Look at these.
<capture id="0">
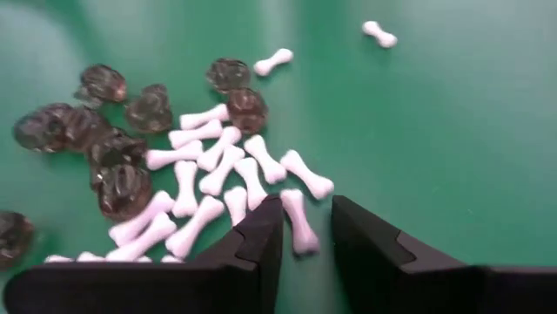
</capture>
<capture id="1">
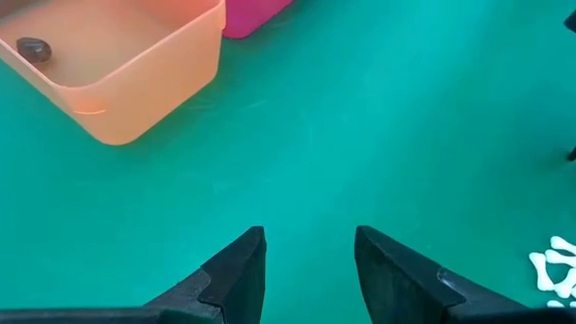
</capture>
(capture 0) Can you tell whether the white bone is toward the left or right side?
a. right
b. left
b. left

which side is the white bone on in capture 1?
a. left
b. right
b. right

